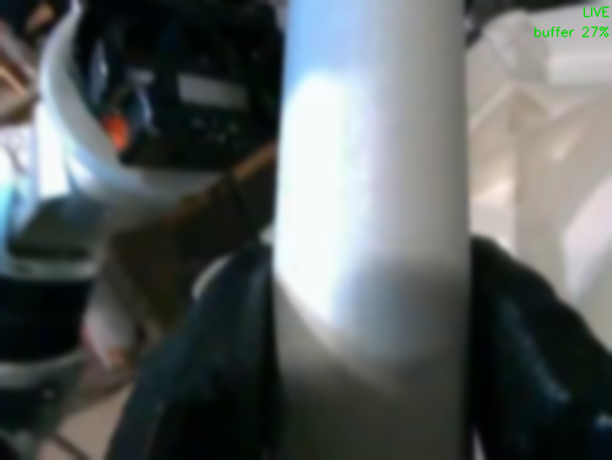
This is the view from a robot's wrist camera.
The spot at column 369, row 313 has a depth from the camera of 3.1 in.
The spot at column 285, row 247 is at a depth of 3.4 in.
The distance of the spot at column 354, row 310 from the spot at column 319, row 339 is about 0.3 in.
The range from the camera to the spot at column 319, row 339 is 3.1 in.
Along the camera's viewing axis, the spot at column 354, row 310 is 3.1 in out.
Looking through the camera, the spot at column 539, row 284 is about 3.2 in away.
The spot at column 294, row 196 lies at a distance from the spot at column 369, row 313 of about 1.0 in.
